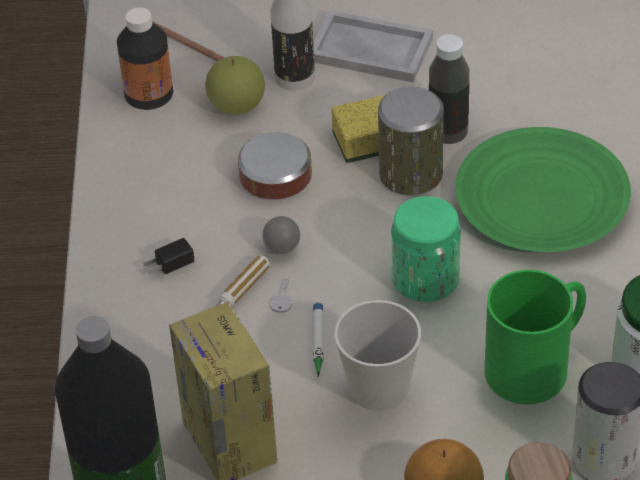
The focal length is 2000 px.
- the tray at <371, 46>/the can at <607, 422> farther from lens: the tray
- deeper object, the ball at <281, 235> vs the spot at pixel <50, 371>: the spot at pixel <50, 371>
- range to the bottle at <144, 61>: 2.37 meters
- true distance the tray at <371, 46> to the ball at <281, 235>: 0.37 meters
- the spot at pixel <186, 412> range from camera: 2.06 meters
- camera depth of the spot at pixel <114, 321>: 2.20 meters
- the spot at pixel <513, 394> distance to camera: 2.09 meters
- the spot at pixel <195, 20> z-depth: 2.54 meters
